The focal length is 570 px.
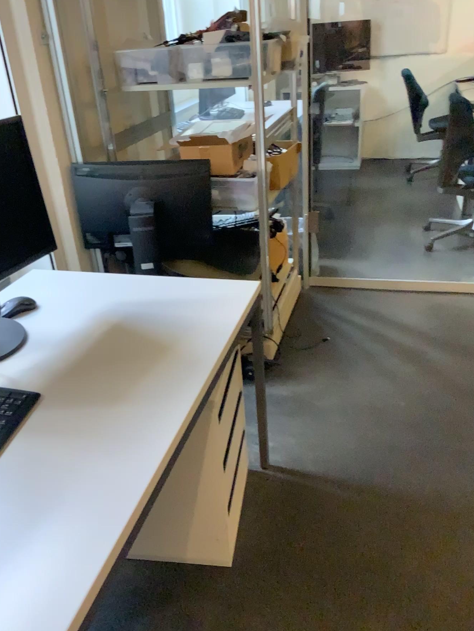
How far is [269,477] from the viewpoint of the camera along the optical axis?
1994 mm

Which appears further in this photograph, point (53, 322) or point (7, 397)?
point (53, 322)

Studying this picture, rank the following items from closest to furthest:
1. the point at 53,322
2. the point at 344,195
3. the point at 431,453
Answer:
the point at 53,322, the point at 431,453, the point at 344,195

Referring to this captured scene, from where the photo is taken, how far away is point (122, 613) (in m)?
1.58

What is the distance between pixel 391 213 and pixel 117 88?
8.36 feet

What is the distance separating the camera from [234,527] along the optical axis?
71.3 inches

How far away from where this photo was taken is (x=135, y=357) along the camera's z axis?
4.51 feet

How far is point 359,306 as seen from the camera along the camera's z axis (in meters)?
3.11

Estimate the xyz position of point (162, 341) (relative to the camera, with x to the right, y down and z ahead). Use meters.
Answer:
(-0.19, 0.07, 1.44)

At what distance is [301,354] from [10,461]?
1.82m

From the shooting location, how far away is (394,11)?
2635 mm

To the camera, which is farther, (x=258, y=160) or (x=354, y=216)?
(x=354, y=216)

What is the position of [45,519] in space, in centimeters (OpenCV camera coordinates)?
(-32, 34, 94)

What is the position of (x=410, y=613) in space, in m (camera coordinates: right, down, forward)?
(0.46, 0.79, 1.53)

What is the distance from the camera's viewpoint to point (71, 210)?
7.71 feet

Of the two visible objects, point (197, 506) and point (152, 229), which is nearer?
point (197, 506)

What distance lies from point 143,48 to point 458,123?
6.31 ft

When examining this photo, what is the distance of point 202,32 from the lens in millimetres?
2323

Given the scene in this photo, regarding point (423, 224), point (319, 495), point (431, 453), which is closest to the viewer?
point (319, 495)

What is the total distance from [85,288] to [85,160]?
36.4 inches

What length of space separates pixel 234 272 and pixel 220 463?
3.40 feet

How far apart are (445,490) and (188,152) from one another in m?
1.60

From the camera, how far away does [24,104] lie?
2.11 metres
